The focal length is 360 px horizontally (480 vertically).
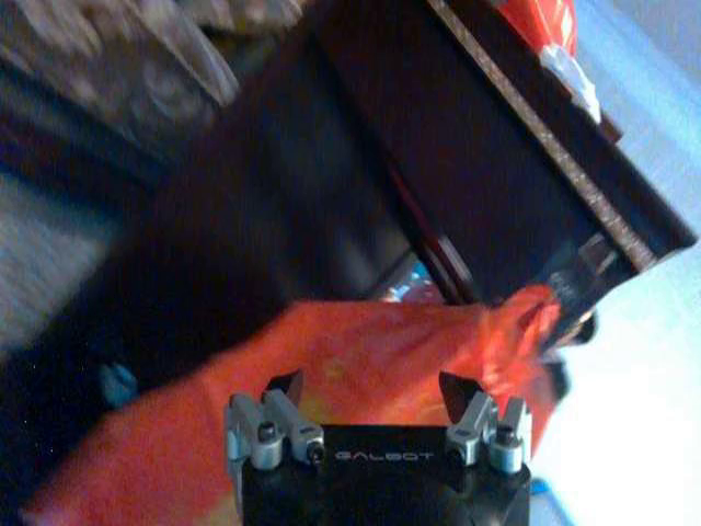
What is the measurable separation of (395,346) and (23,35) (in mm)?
660

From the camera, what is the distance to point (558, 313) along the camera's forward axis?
35.3 centimetres

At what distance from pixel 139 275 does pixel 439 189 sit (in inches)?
17.36

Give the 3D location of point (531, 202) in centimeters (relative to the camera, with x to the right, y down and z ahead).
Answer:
(18.9, -5.2, 38.0)

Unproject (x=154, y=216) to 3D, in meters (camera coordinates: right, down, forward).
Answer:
(-0.285, -0.054, 0.506)

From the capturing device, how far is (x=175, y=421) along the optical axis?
32.6cm

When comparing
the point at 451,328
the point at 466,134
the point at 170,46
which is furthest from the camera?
the point at 170,46

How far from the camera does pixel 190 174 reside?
0.499 m

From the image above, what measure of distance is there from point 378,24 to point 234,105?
20.9 cm

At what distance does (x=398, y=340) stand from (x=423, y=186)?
0.474 ft

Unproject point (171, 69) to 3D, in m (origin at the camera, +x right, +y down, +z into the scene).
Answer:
(-0.381, -0.307, 0.736)

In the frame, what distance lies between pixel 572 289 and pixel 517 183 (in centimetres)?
10.0

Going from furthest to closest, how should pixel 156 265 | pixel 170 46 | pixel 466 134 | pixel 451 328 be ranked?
pixel 170 46 → pixel 156 265 → pixel 466 134 → pixel 451 328

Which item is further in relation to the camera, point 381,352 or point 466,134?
point 466,134

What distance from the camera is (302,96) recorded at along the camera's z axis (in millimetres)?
494

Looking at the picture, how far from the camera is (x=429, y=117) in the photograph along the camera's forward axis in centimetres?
42.3

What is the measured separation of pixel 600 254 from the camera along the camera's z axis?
35.3 cm

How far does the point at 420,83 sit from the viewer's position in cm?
43.2

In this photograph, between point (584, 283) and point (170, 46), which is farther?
point (170, 46)

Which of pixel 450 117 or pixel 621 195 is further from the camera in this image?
pixel 450 117

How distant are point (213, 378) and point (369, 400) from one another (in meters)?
0.153

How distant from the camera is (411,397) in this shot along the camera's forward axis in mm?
317

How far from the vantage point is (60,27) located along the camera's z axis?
569 mm
